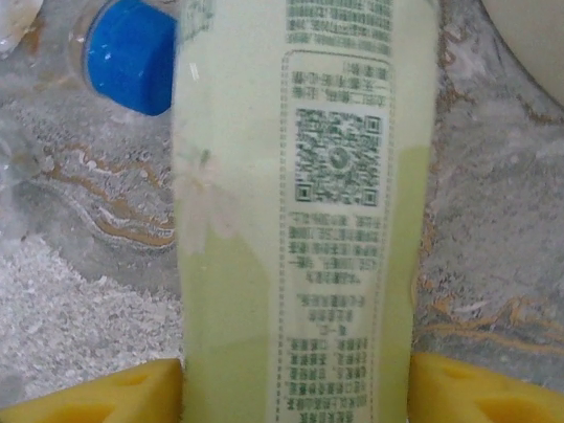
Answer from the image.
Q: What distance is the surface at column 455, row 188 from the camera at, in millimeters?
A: About 130 millimeters.
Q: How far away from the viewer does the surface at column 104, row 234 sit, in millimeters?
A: About 144 millimeters.
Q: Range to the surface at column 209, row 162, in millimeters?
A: About 79 millimeters.
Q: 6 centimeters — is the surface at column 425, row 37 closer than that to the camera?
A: No.
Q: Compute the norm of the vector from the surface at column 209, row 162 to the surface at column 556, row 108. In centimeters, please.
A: About 11.6 centimeters.
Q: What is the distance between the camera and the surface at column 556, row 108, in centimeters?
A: About 12.9 centimeters.
